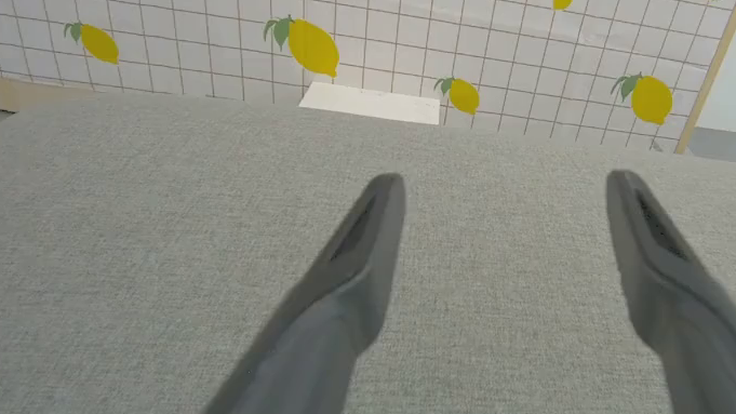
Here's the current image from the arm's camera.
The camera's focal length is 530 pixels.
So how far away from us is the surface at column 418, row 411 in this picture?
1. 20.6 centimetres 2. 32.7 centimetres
1. 20.6 centimetres
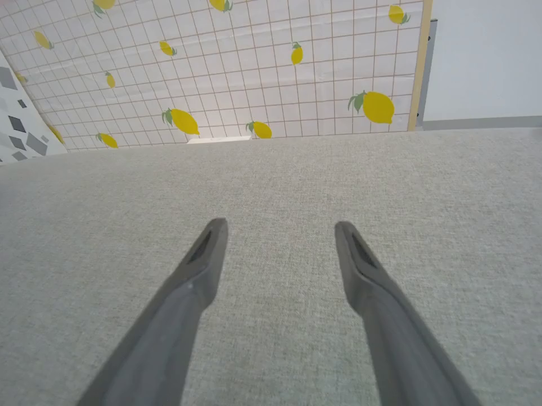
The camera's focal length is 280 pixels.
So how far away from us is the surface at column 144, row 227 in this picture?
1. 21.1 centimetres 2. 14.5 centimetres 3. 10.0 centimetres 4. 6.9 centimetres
1. 21.1 centimetres
